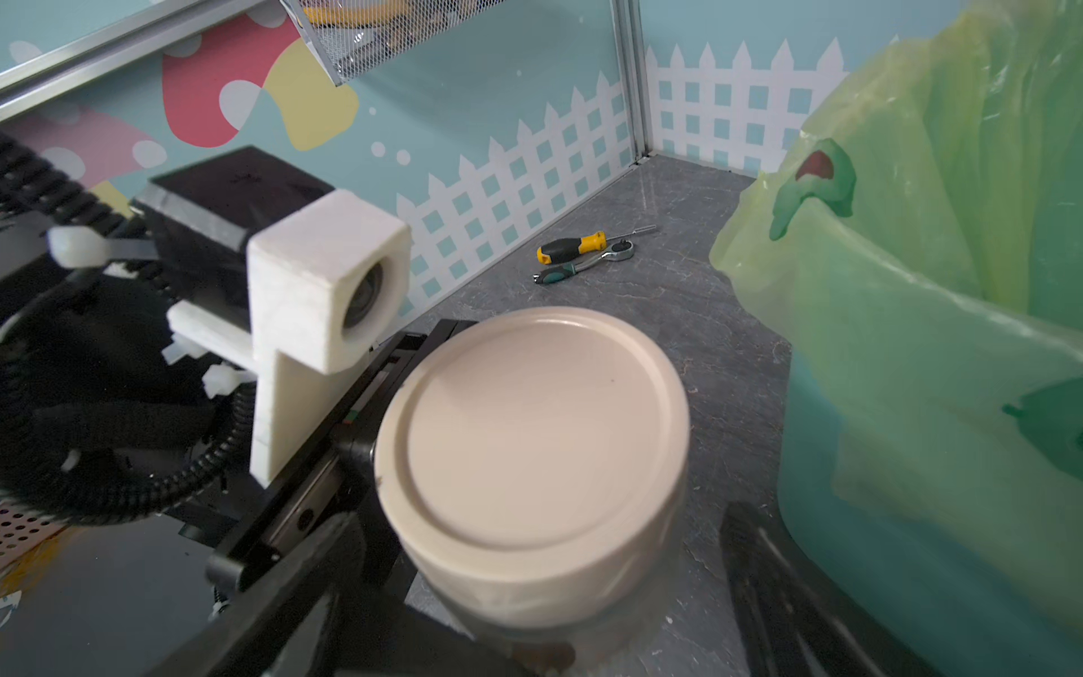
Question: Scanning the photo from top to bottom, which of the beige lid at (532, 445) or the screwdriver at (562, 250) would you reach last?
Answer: the beige lid

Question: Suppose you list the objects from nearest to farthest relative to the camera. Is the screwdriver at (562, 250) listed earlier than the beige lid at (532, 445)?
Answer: no

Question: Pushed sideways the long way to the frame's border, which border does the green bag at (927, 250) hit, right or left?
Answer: left

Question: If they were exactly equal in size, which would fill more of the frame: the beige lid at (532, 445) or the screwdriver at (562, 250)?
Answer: the beige lid

